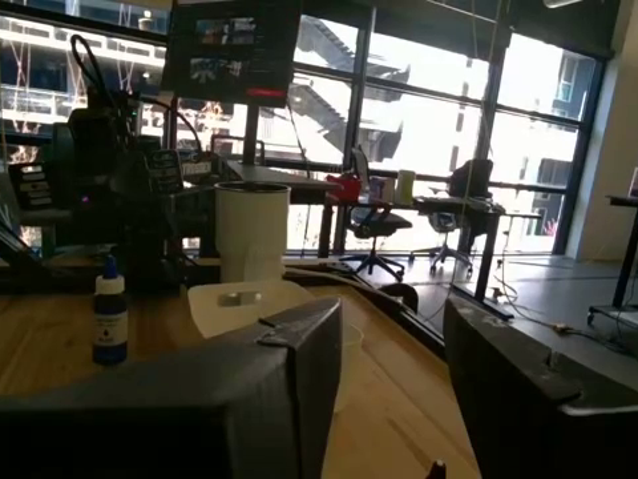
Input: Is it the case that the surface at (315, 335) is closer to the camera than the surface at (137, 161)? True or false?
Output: True.
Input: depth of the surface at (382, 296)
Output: Around 747 millimeters.
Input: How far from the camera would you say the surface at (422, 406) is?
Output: Around 470 millimeters.
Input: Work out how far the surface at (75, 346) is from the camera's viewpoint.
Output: Around 531 millimeters.
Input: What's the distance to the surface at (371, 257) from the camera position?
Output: Around 3668 millimeters.
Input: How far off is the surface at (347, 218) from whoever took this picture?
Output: Around 3460 millimeters.
